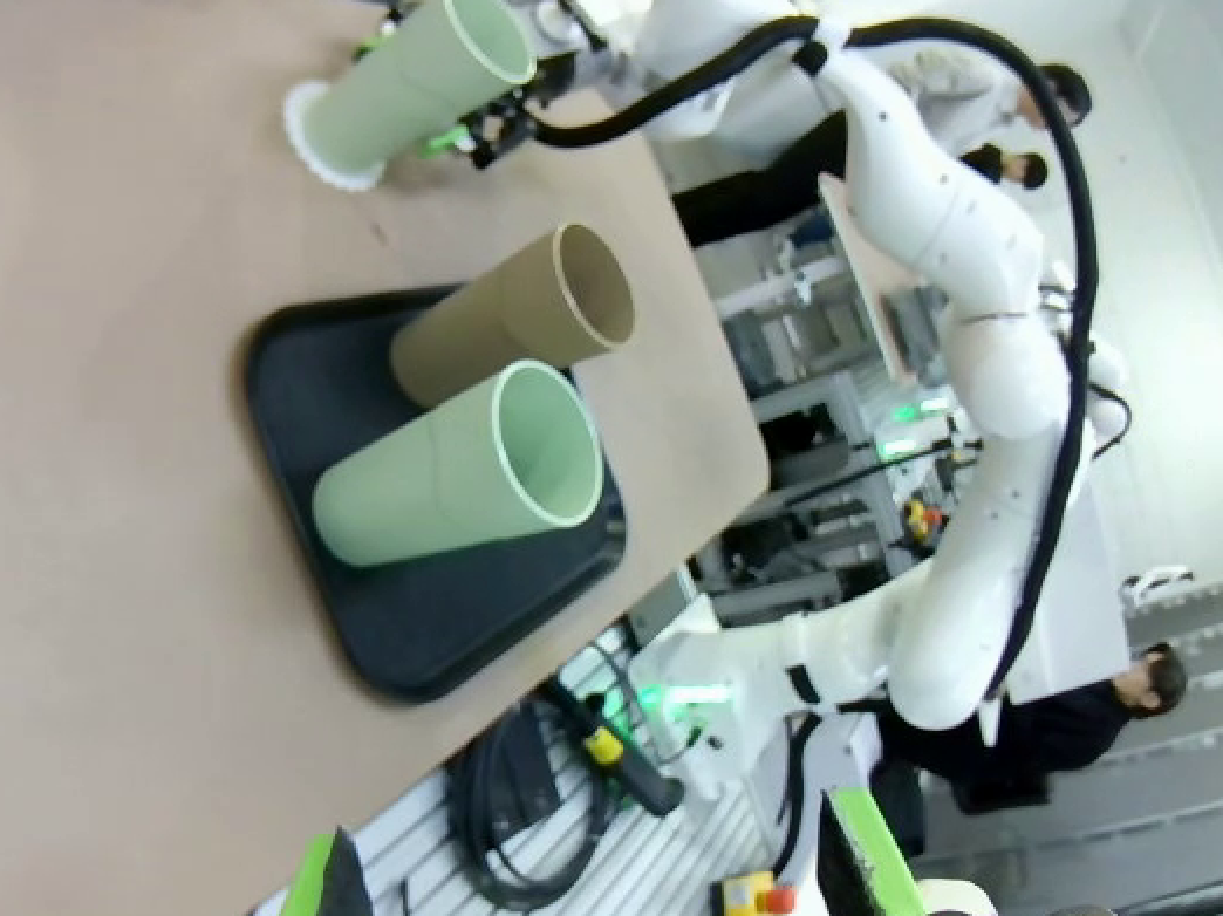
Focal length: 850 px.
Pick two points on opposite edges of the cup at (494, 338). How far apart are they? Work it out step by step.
Actual span ≈ 16.8 cm
Edge pixels: (404, 389), (619, 269)
Span in the image = √((619 - 404)² + (389 - 269)²) = 246 px
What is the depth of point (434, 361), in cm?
55.9
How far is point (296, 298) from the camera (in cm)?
52.9
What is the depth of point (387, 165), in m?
0.631
